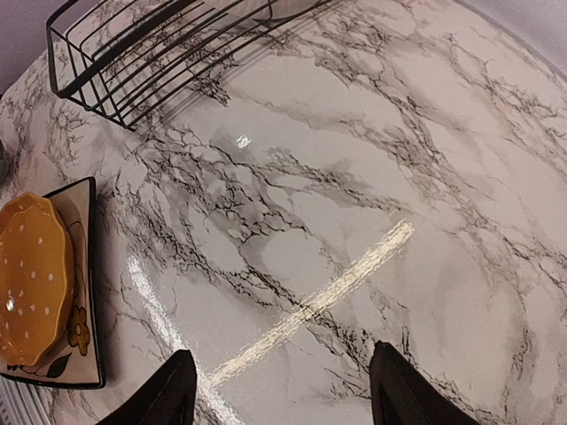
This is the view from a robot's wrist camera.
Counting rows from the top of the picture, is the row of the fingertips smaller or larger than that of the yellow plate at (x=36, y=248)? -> larger
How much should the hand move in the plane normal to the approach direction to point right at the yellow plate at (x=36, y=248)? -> left: 265mm; down: 66mm
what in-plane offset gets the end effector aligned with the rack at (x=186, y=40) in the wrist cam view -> left: 120mm; up: 133mm
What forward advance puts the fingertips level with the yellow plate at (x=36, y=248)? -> 155mm
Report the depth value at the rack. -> 347mm
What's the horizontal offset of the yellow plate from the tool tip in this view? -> left: 265mm
